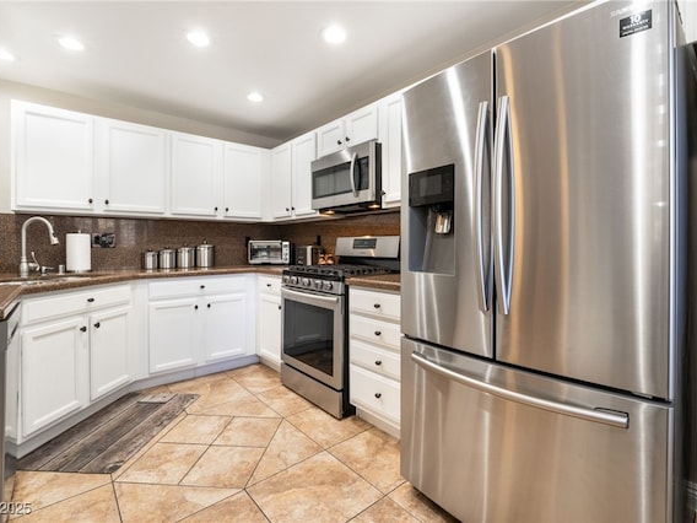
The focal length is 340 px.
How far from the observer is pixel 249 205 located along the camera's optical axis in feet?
11.9

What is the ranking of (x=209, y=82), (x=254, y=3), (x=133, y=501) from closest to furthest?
1. (x=133, y=501)
2. (x=254, y=3)
3. (x=209, y=82)

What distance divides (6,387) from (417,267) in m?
1.61

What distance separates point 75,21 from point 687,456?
3.49 metres

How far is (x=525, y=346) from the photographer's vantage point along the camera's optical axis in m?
1.11

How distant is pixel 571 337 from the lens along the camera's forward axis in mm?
1014

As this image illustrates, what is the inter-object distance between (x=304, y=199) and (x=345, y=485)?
7.69ft

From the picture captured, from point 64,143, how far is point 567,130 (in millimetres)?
3339

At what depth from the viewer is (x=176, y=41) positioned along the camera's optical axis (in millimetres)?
2183

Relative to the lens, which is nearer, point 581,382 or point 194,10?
point 581,382

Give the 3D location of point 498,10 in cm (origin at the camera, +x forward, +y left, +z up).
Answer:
(186, -83, 138)

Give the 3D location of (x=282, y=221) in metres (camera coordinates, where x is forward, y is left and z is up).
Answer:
(3.65, 0.70, 0.43)

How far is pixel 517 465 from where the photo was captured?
113 cm

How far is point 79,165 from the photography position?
2740 millimetres

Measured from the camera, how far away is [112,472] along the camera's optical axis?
175cm

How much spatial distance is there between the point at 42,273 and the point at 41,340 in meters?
1.09

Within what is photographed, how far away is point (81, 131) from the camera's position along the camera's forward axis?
8.97 ft

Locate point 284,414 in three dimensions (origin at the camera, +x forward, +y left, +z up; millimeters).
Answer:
(2353, 441, -1050)

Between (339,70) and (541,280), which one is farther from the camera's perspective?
(339,70)

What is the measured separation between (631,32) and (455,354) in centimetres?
112

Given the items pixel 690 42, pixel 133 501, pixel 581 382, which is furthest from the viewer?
pixel 133 501

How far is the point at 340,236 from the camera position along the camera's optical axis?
332cm
